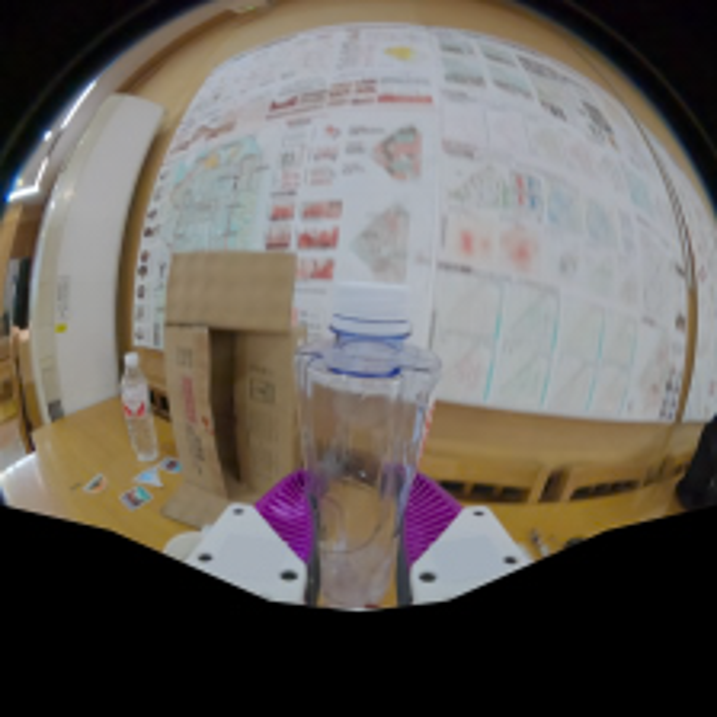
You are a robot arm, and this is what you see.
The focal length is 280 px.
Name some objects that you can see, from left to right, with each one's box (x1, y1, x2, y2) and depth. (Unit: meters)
1. clear plastic bottle: [122, 352, 157, 461]; 0.405 m
2. small picture card: [134, 471, 163, 487]; 0.391 m
3. small picture card: [160, 458, 182, 474]; 0.452 m
4. brown cardboard box: [163, 253, 304, 528]; 0.407 m

